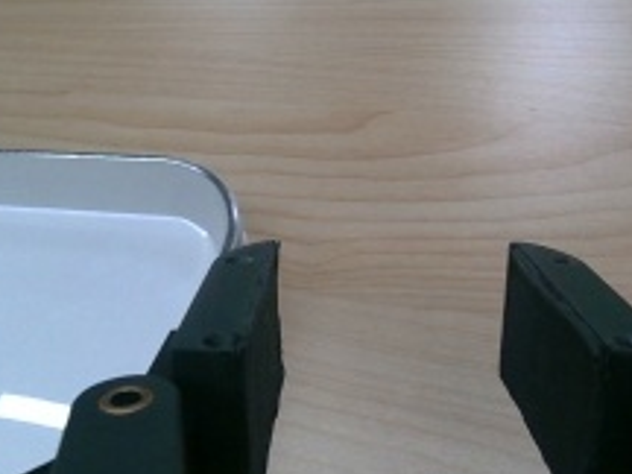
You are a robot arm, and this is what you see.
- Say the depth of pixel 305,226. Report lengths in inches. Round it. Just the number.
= 8
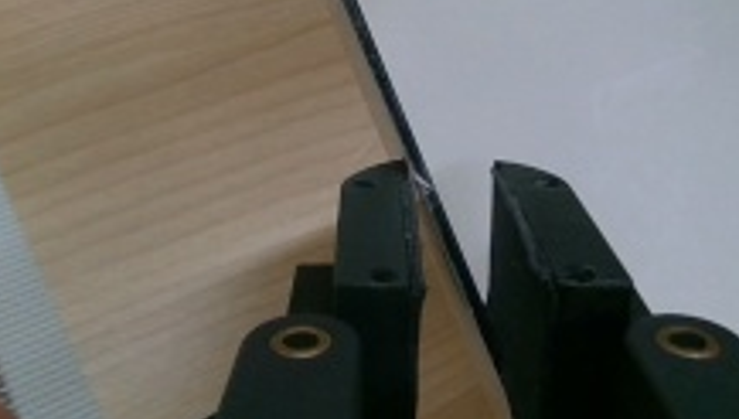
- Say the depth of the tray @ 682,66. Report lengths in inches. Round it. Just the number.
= 7
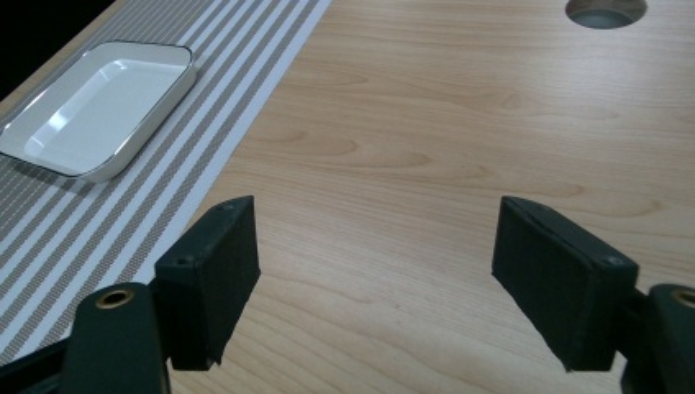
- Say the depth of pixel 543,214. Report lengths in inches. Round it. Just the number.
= 3
